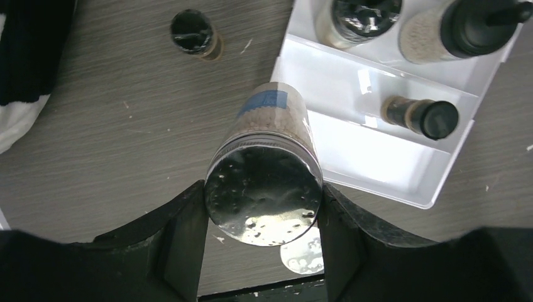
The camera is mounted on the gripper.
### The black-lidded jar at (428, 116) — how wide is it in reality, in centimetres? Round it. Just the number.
4

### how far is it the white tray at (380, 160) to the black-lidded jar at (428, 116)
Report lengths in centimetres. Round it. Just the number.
13

